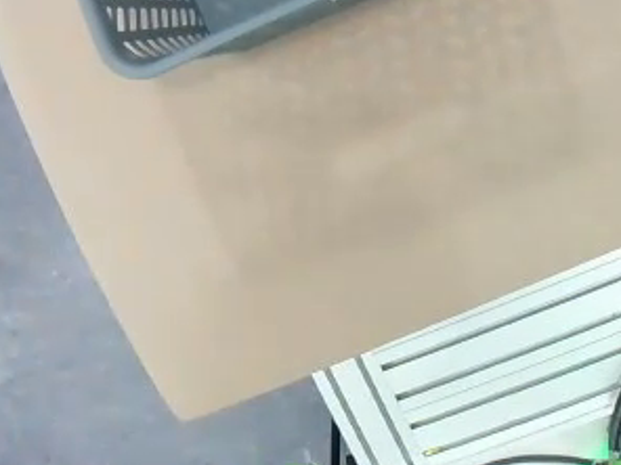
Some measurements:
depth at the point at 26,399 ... 163.0cm
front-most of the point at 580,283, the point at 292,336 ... the point at 292,336
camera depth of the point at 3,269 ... 156.6cm
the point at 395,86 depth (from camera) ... 43.5cm
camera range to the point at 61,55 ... 47.6cm
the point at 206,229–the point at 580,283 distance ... 29.7cm
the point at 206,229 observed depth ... 48.0cm
